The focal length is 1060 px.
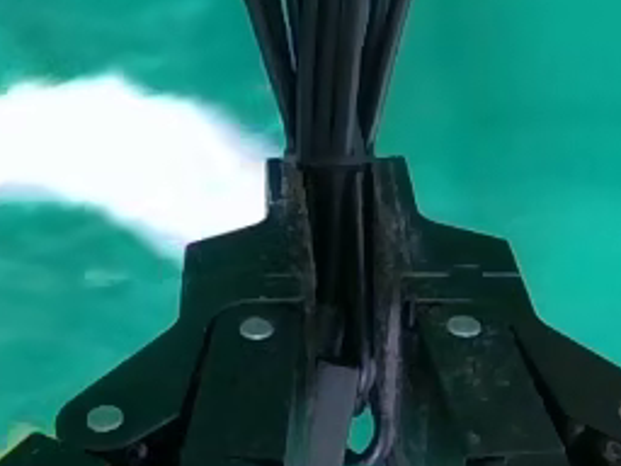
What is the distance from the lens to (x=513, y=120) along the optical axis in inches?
8.60

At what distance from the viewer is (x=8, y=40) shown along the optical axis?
0.608 feet

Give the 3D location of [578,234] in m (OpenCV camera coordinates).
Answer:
(0.055, 0.000, 0.222)

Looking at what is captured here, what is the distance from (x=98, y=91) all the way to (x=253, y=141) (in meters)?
0.031

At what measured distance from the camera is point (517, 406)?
10.0 cm

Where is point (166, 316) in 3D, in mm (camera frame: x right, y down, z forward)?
(-26, 15, 192)

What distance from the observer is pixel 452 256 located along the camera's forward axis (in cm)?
13.2

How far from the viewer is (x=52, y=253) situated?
18.6 centimetres

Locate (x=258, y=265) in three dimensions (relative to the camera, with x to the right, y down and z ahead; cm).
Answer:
(-0.7, 0.4, 13.0)

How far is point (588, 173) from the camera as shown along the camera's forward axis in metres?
0.224

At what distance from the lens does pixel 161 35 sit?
194mm

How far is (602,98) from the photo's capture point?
0.226 metres

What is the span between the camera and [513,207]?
0.217 m

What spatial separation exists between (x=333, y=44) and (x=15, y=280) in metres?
0.075
